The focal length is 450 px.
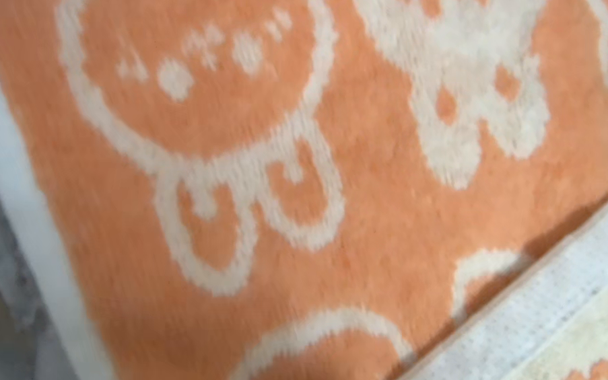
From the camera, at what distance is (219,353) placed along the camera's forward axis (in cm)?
9.3

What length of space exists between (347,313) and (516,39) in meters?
0.073

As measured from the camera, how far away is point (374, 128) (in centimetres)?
10.0

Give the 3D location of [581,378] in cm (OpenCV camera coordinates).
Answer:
(7.6, 4.8, 11.9)

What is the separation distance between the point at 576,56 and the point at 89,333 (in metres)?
0.126

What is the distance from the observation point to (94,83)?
0.083 m

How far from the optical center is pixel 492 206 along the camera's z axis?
4.32 inches

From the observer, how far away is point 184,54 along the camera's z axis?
0.088m

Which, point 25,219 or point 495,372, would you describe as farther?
point 495,372

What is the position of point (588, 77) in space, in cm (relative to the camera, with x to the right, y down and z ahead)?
(7.4, -2.7, 11.4)

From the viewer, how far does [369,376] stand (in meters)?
0.104

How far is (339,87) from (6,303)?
2.94 inches

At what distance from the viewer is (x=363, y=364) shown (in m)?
0.103

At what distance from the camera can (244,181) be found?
92mm

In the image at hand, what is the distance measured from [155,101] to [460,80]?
67 millimetres

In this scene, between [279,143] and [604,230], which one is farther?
[604,230]

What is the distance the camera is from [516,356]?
4.41 inches

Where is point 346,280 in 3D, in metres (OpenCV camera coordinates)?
(0.010, 0.019, 0.100)

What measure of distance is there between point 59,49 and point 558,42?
0.111 meters

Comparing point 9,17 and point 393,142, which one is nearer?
point 9,17

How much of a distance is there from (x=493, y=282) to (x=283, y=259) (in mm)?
56
